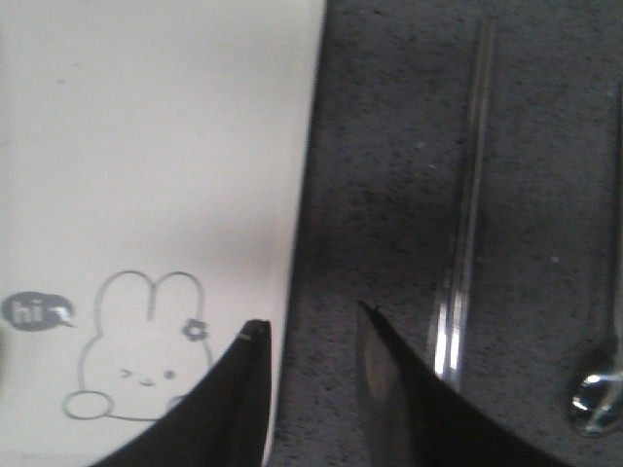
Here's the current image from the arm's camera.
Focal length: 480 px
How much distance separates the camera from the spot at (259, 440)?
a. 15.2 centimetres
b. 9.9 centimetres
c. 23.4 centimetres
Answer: b
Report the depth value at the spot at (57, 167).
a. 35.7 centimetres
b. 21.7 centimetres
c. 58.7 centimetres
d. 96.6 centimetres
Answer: b
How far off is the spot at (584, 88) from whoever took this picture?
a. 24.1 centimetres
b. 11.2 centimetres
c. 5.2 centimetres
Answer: a
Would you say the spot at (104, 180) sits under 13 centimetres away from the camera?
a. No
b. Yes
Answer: a
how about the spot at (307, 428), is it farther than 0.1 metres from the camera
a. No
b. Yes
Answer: b
